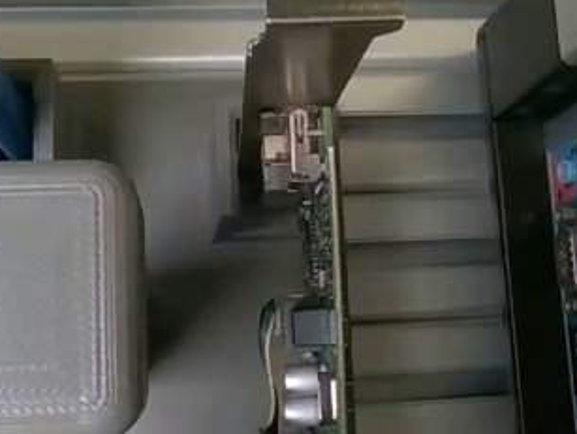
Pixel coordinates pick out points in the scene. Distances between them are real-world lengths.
The direct distance between pixel (327, 62) and pixel (489, 85) works out to 12.5 centimeters.
Along the camera's viewing axis, pixel (327, 62) is 11.8 centimeters out.
Pixel (459, 284) appears at a camera distance of 23.0 centimeters.
From the lens, pixel (329, 149) is about 13.1 centimeters away.
